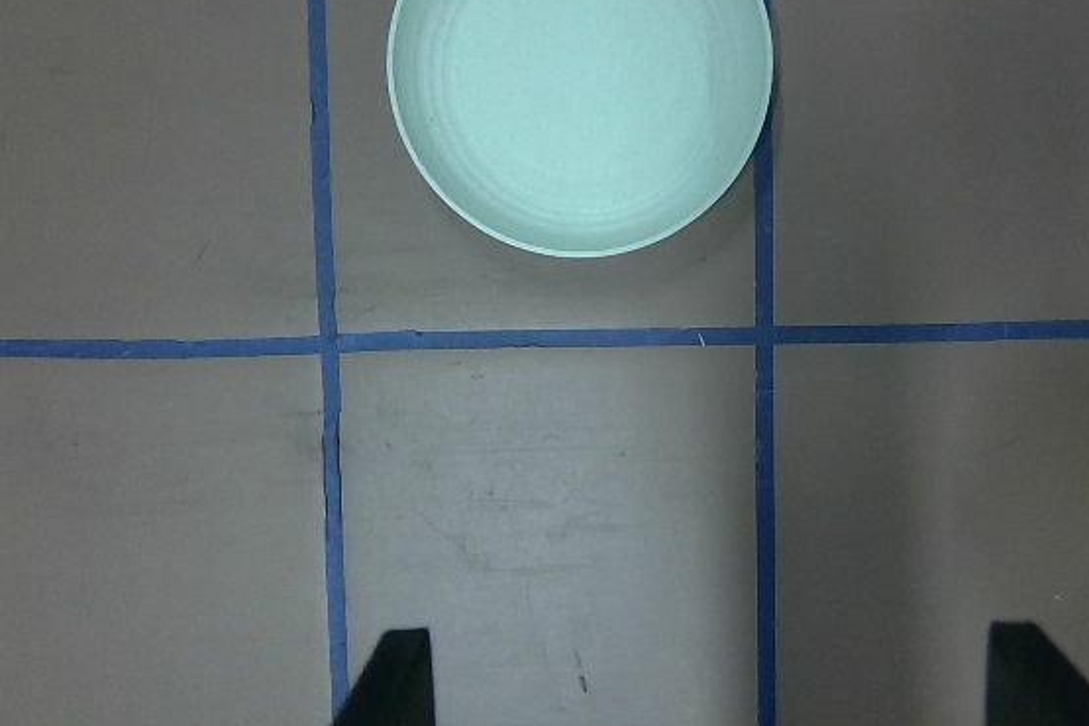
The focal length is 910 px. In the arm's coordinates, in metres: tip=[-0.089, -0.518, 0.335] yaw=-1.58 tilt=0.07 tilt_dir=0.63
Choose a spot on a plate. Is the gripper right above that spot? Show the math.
Plate: pixel (581, 38)
Where the gripper would land: (682, 394)
Gap right in the image ≈ -0.053 m
Gap up in the image ≈ 0.195 m
Image right, in the arm's axes = (cos(yaw), sin(yaw)) = (cos(-1.58), sin(-1.58)) = (-0.009, -1.000)
Image up, in the arm's axes = (-sin(yaw), cos(yaw)) = (1.000, -0.009)
Move = gap right × image right + gap up × image up = -0.053 × (-0.009, -1.000) + 0.195 × (1.000, -0.009) = (0.195, 0.051) m
Target = tip + move = (-0.089, -0.518) + (0.195, 0.051) = (0.106, -0.467) m
Distance to move = √(0.195² + 0.051²) = 0.202 m
Lined up (within 0.02 m)? 0.202 ≥ 0.02, so no
